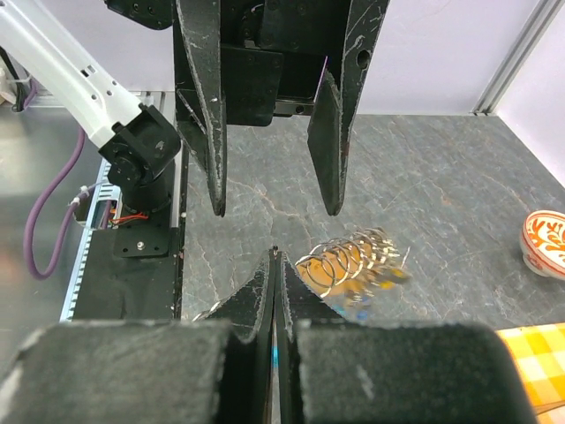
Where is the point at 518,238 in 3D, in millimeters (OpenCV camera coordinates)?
(388, 41, 558)

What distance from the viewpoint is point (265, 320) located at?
0.081 metres

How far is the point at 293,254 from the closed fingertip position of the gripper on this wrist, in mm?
345

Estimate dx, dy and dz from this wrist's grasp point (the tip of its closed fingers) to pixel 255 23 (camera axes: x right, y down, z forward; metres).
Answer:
(-0.011, -0.119, 0.029)

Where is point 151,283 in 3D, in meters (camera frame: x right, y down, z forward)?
(-0.165, 0.089, 0.437)

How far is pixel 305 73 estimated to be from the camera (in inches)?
8.35

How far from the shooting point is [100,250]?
457mm

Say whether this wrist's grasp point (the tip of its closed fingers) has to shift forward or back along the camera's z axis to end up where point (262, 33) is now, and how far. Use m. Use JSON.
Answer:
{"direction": "forward", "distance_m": 0.030}

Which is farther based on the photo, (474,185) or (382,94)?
(382,94)

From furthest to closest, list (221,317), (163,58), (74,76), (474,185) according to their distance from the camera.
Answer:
(163,58)
(474,185)
(74,76)
(221,317)

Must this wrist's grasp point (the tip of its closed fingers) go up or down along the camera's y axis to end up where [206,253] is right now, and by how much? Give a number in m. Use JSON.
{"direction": "down", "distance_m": 0.036}

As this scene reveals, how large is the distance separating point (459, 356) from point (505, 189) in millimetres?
725

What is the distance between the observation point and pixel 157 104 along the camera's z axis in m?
0.691

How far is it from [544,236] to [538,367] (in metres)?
0.216

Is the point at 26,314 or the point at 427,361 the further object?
the point at 26,314

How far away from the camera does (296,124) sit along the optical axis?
694mm

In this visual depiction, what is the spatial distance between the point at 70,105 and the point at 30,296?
0.760 ft

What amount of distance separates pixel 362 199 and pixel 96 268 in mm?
408

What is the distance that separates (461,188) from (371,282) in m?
0.286

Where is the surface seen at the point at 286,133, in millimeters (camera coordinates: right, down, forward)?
(11, -154, 674)

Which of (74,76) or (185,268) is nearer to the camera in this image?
(74,76)

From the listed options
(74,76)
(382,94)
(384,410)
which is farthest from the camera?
(382,94)

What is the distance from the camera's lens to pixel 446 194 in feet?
1.988

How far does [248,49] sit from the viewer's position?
184 mm

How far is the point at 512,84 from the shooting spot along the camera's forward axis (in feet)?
2.595

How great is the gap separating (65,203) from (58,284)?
139 millimetres

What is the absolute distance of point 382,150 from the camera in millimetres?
669
